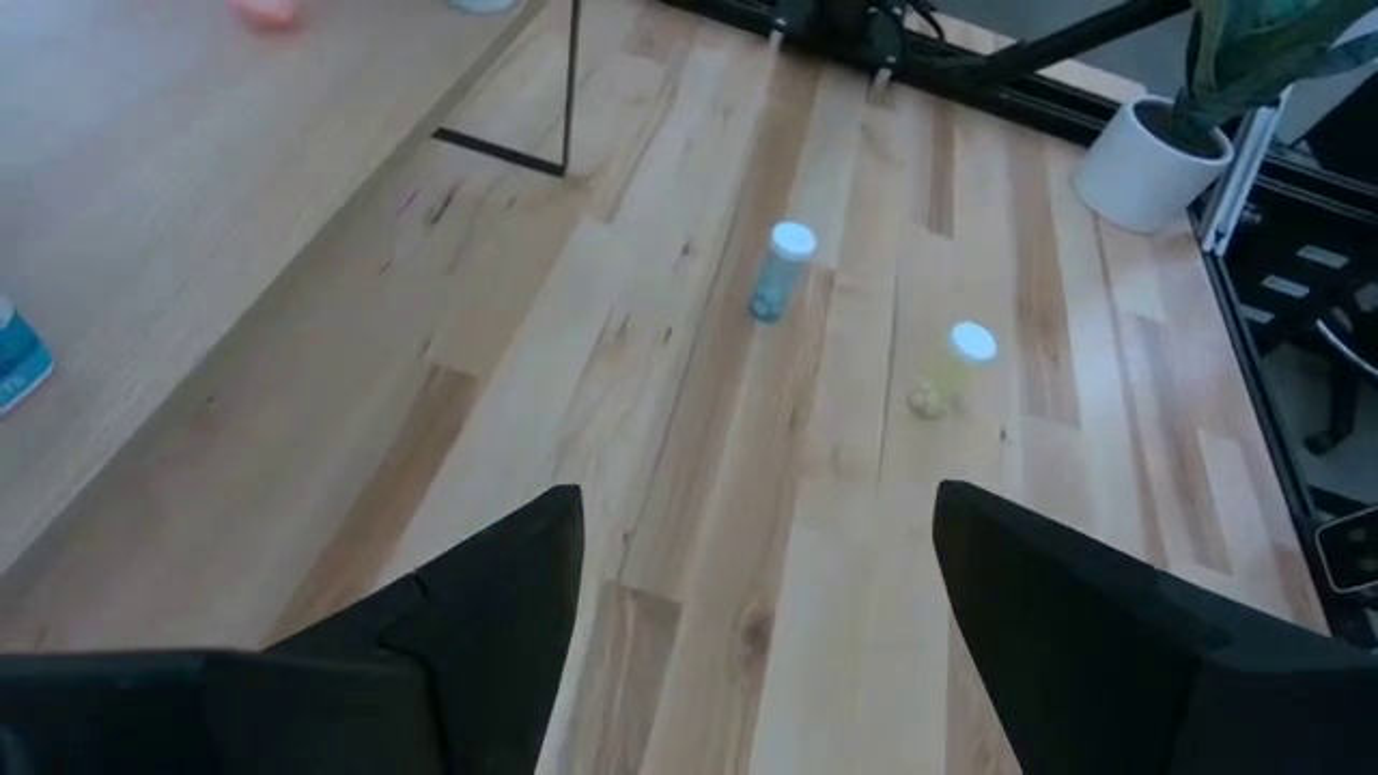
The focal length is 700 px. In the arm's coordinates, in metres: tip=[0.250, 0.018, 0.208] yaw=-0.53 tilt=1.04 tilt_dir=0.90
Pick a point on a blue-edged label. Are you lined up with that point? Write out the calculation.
Blue-edged label: pixel (26, 358)
Spot straight below the gripper: below the picture
Offset right in the picture ~ -0.159 m
Offset up in the picture ~ 0.055 m
Picture right, in the arm's axes = (cos(yaw), sin(yaw)) = (cos(-0.53), sin(-0.53)) = (0.863, -0.506)
Picture up, in the arm's axes = (-sin(yaw), cos(yaw)) = (0.506, 0.863)
Move = offset right * picture right + offset up * picture up = -0.159 * (0.863, -0.506) + 0.055 * (0.506, 0.863) = (-0.109, 0.128) m
Target = tip + move = (0.250, 0.018) + (-0.109, 0.128) = (0.141, 0.146) m
Distance to move = sqrt((-0.109)**2 + 0.128**2) = 0.168 m
Lined up (within 0.02 m)? 0.168 >= 0.02, so no
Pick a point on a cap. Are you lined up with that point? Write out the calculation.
Cap: pixel (791, 235)
Spot straight below the gripper: below the picture
Offset right in the picture ~ 0.080 m
Offset up in the picture ~ 0.272 m
Picture right, in the arm's axes = (cos(yaw), sin(yaw)) = (cos(-0.53), sin(-0.53)) = (0.863, -0.506)
Picture up, in the arm's axes = (-sin(yaw), cos(yaw)) = (0.506, 0.863)
Move = offset right * picture right + offset up * picture up = 0.080 * (0.863, -0.506) + 0.272 * (0.506, 0.863) = (0.207, 0.194) m
Target = tip + move = (0.250, 0.018) + (0.207, 0.194) = (0.457, 0.212) m
Distance to move = sqrt(0.207**2 + 0.194**2) = 0.284 m
Lined up (within 0.02 m)? 0.284 >= 0.02, so no
